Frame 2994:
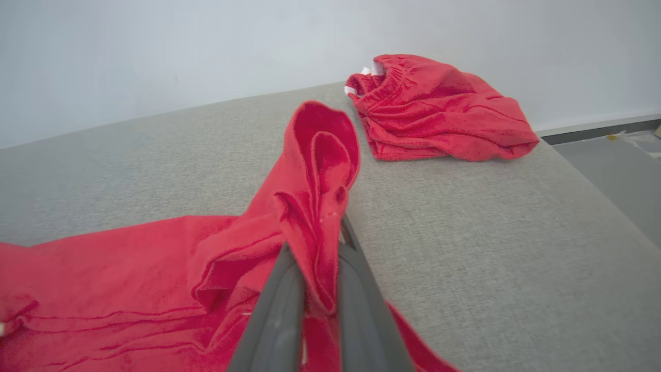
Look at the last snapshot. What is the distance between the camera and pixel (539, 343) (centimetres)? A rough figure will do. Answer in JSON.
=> {"answer_cm": 13}
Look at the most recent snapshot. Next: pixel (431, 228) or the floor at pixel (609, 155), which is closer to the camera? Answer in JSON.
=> {"answer": "pixel (431, 228)"}
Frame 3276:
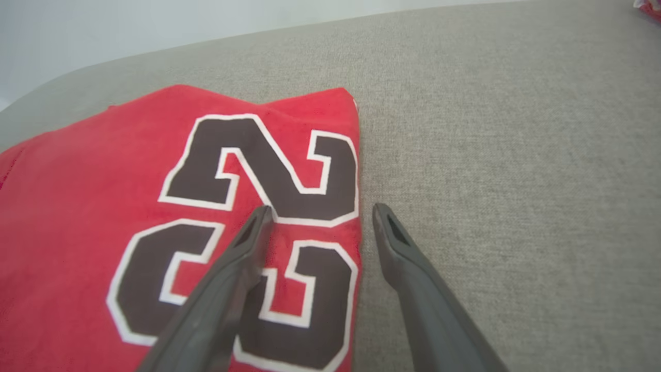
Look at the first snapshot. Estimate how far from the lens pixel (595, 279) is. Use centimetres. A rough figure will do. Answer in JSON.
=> {"answer_cm": 15}
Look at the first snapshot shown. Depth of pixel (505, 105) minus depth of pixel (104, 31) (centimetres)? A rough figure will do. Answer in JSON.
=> {"answer_cm": -19}
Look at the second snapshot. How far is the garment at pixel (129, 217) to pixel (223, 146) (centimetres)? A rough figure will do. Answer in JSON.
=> {"answer_cm": 5}
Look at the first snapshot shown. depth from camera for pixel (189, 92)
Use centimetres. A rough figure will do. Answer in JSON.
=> {"answer_cm": 51}
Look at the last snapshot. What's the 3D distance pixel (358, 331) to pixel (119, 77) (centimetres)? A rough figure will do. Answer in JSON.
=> {"answer_cm": 37}
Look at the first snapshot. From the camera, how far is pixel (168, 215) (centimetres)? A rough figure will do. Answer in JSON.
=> {"answer_cm": 21}
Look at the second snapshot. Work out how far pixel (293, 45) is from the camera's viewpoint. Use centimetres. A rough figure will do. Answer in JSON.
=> {"answer_cm": 25}
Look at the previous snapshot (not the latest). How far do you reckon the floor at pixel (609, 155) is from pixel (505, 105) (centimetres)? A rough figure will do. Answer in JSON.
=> {"answer_cm": 83}
